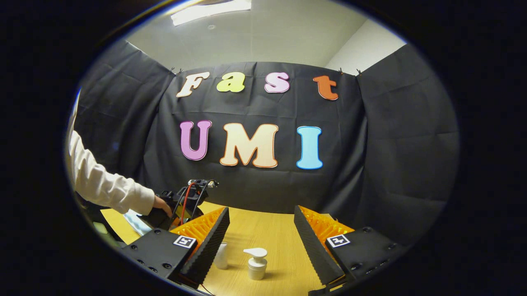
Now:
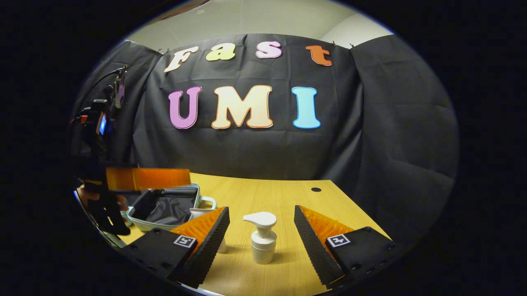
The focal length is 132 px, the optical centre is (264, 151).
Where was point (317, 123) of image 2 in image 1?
[319, 164]
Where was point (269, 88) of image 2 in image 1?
[275, 127]
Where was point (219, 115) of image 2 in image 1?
[227, 152]
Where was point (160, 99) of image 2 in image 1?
[172, 125]
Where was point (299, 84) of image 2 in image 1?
[305, 123]
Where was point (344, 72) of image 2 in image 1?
[350, 105]
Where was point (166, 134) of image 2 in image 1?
[176, 162]
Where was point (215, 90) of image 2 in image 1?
[225, 126]
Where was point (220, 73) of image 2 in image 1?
[230, 107]
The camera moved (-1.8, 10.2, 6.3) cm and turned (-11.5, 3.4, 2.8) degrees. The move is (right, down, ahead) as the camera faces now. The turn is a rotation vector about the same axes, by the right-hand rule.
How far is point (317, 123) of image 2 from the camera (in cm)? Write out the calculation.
Match in image 1: (319, 164)
Lens distortion: too large to triangulate
Depth ~ 74.7 cm
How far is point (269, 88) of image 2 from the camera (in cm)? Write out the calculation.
Match in image 1: (275, 127)
Lens distortion: too large to triangulate
Depth ~ 75.2 cm
